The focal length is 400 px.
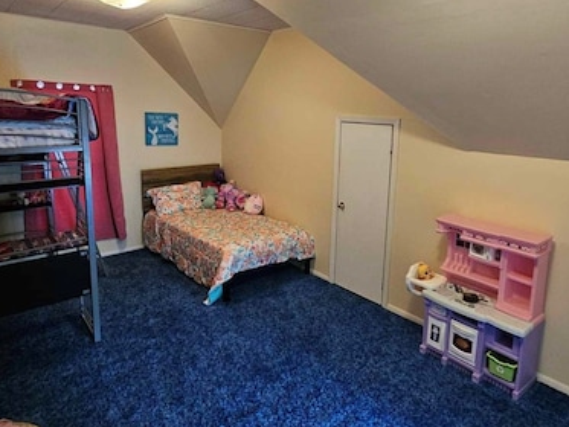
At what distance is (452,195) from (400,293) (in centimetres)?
104

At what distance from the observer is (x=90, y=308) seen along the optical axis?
358 centimetres

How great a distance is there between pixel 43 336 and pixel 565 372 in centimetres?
377

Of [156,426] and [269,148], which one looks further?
[269,148]

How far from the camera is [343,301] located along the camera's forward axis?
3872mm

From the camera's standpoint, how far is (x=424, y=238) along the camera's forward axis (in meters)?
3.31

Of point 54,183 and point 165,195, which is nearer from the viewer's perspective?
point 54,183

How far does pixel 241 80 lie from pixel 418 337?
3441 millimetres

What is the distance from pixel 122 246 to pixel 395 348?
11.3 ft

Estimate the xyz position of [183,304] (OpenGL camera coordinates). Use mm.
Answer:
(-888, -787, -3831)

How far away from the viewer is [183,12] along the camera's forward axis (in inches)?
137

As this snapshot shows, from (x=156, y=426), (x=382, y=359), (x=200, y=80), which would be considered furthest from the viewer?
(x=200, y=80)

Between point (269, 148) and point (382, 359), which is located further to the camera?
point (269, 148)

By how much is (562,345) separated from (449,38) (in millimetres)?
2150

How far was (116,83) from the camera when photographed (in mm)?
4546

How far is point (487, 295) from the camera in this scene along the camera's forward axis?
2897 millimetres

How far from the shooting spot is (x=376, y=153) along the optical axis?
3523 millimetres

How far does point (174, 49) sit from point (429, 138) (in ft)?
9.13

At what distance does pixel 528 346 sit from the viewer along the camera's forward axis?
8.55 feet

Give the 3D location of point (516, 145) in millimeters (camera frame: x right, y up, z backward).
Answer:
(1570, 465, -2528)

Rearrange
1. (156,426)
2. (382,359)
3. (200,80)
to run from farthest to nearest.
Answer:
1. (200,80)
2. (382,359)
3. (156,426)

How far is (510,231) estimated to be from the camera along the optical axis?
104 inches

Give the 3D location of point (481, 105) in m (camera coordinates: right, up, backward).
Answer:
(1.22, 0.67, -2.31)
